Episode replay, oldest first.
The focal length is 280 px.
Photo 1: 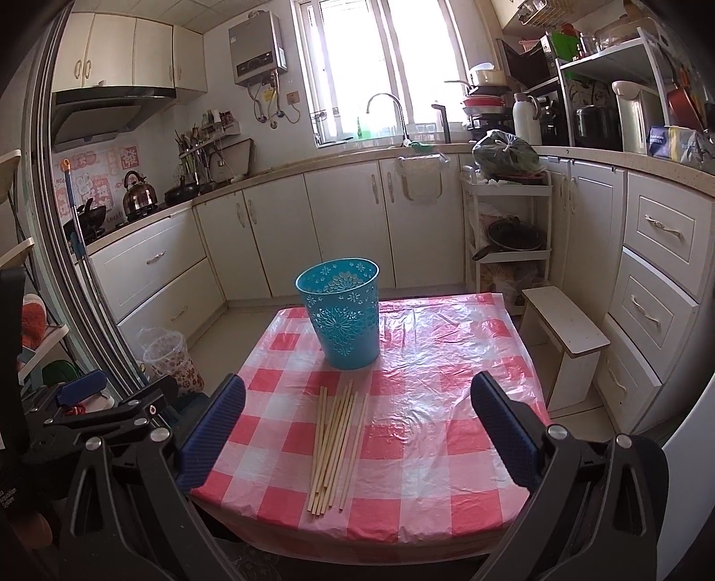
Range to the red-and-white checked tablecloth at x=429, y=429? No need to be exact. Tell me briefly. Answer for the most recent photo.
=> Looks like 326 millimetres.
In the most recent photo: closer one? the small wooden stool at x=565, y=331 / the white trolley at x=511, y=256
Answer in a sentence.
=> The small wooden stool is the nearer one.
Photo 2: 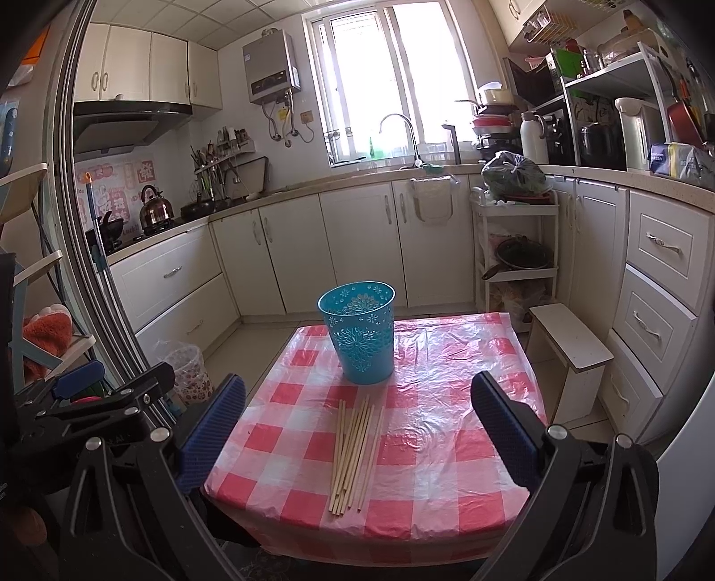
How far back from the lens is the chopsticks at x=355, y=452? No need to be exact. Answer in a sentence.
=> That's 355 millimetres.
